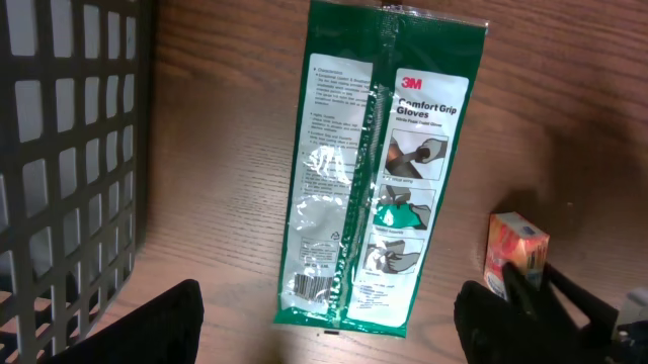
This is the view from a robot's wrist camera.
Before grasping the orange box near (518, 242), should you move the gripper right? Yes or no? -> Yes
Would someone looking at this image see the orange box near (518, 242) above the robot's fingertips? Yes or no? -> Yes
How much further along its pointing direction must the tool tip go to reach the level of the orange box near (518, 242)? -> Around 5.6 inches
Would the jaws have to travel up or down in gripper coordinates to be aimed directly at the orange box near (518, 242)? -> Down
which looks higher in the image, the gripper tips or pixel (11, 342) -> The gripper tips
